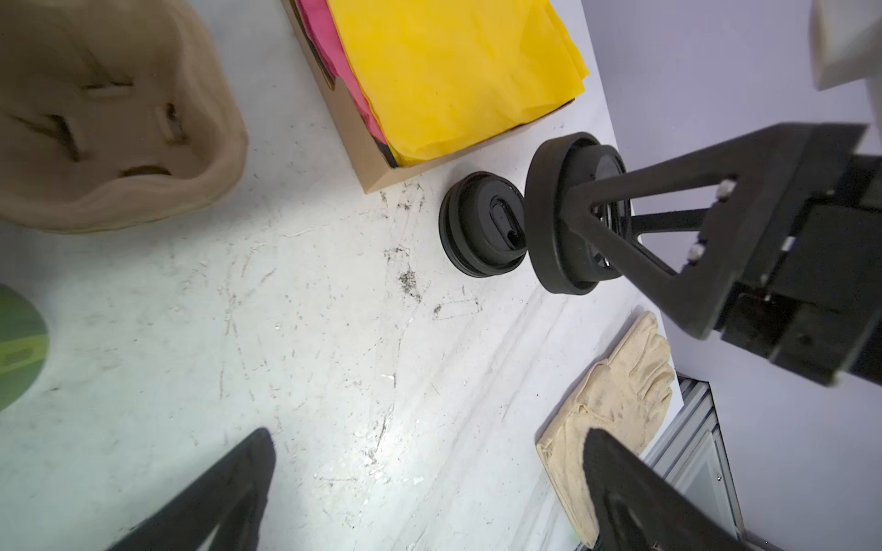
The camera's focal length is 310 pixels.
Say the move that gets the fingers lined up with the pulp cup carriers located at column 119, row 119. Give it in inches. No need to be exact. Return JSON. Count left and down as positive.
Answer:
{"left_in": 6, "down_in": -3}
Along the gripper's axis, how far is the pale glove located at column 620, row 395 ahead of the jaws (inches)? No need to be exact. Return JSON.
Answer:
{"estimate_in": 8}
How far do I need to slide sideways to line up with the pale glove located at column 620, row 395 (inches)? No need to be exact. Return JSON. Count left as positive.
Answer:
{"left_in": -9}
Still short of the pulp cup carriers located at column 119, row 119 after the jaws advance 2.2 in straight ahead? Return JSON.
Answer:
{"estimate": true}
